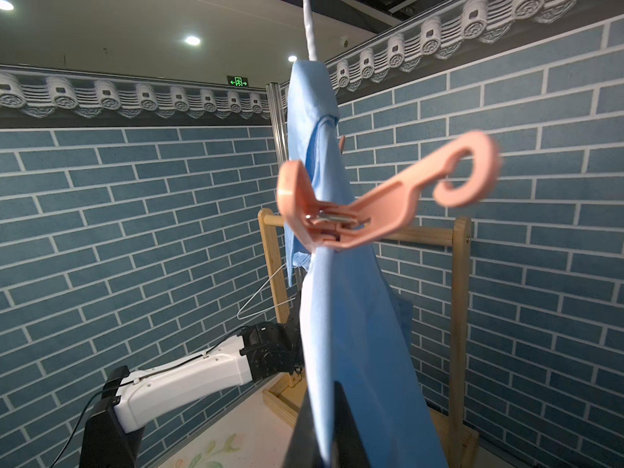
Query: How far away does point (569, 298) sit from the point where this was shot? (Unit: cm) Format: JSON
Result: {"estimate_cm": 48.3}
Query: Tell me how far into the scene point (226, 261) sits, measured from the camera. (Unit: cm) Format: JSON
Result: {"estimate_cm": 86.3}
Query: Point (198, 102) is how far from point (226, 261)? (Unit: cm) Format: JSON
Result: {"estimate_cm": 43.9}
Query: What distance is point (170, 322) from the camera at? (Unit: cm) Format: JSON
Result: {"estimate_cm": 76.6}
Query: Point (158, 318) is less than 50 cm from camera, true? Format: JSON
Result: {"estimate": false}
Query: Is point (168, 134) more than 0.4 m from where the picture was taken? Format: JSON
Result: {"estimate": true}
